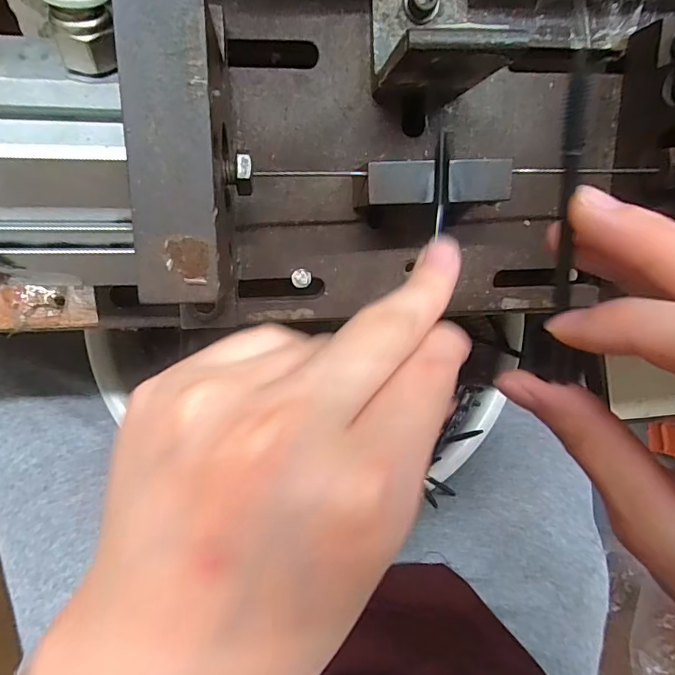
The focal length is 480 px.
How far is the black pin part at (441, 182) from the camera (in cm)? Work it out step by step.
Endpoints: (443, 128), (440, 234)
Physical size: about 3.6 cm
Size in pixels = sqrt((443 - 440)^2 + (234 - 128)^2) = 106 px
Depth = focal length * physical size / size in pixels = 480 * 3.6 / 106 = 16.3 cm
